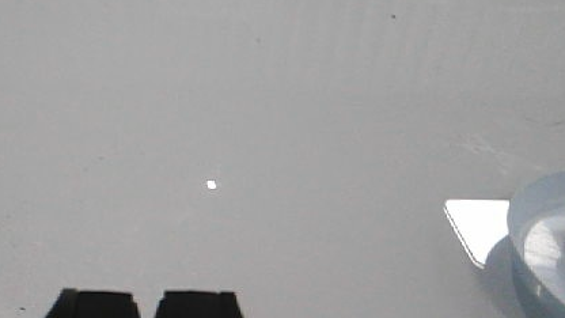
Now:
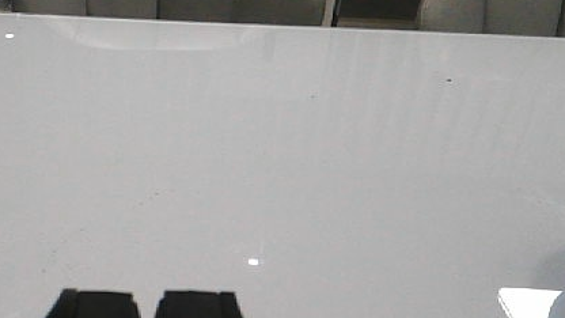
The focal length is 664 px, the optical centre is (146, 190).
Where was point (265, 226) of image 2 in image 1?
[213, 177]
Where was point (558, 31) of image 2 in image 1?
out of view
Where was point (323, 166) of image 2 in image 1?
[270, 110]
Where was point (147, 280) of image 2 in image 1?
[96, 241]
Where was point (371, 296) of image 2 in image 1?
[316, 246]
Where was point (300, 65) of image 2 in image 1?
[247, 0]
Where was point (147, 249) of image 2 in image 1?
[95, 207]
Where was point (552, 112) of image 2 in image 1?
[492, 43]
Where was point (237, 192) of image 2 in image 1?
[184, 142]
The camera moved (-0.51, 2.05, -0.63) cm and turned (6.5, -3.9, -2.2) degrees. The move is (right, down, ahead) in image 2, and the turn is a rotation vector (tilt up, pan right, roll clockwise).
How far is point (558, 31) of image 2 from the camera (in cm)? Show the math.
Match in image 1: out of view, so can't triangulate
Estimated depth: about 100.5 cm
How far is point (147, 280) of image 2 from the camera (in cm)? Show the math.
Match in image 1: (96, 241)
Lens distortion: small
With the camera's turn undone = (96, 241) rotated by (-6.5, 3.9, 2.2) degrees = (138, 316)
Disparity in y = 316 - 280 = 36 px
Pixels from centre = 316 - 190 = 126 px
Depth = (focal length * move down - pixels from centre * move ahead) / disparity = (664 * 2.05 - 126 * (-0.63)) / 36 = (1361.2 - (-79.38)) / 36 = 1440.58 / 36 = 40.0 cm
